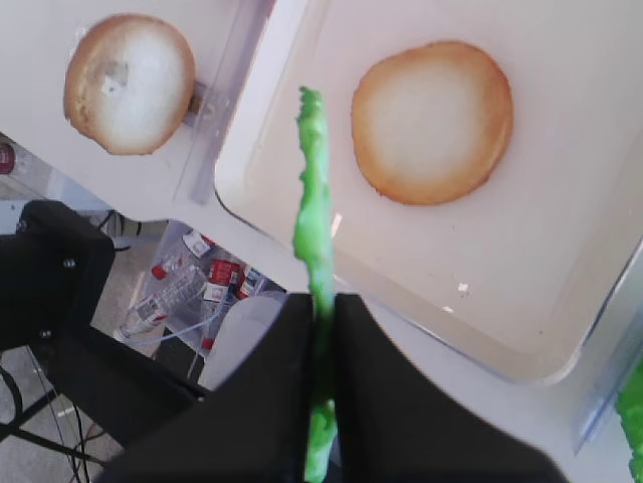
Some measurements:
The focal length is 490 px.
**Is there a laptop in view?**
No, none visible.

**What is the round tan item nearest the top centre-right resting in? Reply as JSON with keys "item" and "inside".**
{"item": "round tan item", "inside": "cream tray"}

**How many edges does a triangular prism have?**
Nine edges

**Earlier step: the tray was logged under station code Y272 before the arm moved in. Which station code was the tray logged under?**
The tray was logged under station code Y272.

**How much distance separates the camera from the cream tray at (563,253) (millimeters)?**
281

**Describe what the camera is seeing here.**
A wrist view with bright green and black gripper parts over pale trays holding round, browned-edge bun-like pieces, with plastic bottles lower down on the left.

